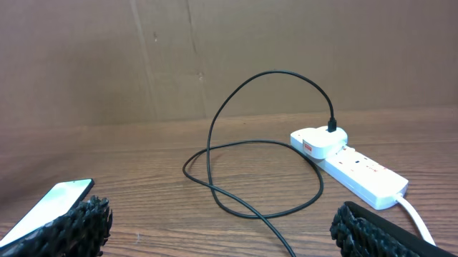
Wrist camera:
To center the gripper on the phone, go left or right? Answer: left
